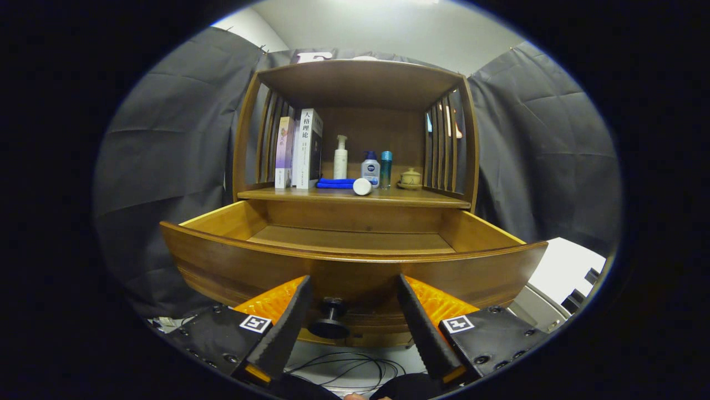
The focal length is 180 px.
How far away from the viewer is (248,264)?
5.43 inches

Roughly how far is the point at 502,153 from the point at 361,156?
0.959 meters

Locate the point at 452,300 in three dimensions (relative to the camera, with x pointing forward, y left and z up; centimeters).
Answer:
(9.1, -6.1, -6.9)

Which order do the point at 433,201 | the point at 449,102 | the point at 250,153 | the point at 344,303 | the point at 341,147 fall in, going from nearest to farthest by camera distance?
the point at 344,303
the point at 433,201
the point at 449,102
the point at 341,147
the point at 250,153

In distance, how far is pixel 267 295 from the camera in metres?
0.099

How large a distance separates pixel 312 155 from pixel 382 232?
1.053 ft

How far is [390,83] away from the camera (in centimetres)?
41.9

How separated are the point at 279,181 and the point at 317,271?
0.415 meters

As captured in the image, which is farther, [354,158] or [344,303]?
[354,158]

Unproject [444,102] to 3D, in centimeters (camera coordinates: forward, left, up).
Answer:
(44.5, -27.3, 38.7)

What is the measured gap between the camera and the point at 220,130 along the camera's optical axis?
67.0 cm

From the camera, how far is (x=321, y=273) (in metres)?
0.137

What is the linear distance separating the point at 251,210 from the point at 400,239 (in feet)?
1.230

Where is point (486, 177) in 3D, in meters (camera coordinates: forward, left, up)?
(0.903, -0.781, 0.210)

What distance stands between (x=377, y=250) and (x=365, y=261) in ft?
0.801

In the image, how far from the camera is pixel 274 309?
8.6 centimetres

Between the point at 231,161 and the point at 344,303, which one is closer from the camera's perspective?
the point at 344,303

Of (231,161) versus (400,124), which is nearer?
(400,124)

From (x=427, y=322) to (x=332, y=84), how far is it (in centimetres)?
63.4

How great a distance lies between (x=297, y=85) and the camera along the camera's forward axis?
0.420 metres

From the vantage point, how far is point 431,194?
1.635ft

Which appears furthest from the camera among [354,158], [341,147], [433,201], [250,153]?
[250,153]

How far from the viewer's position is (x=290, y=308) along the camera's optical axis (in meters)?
0.088
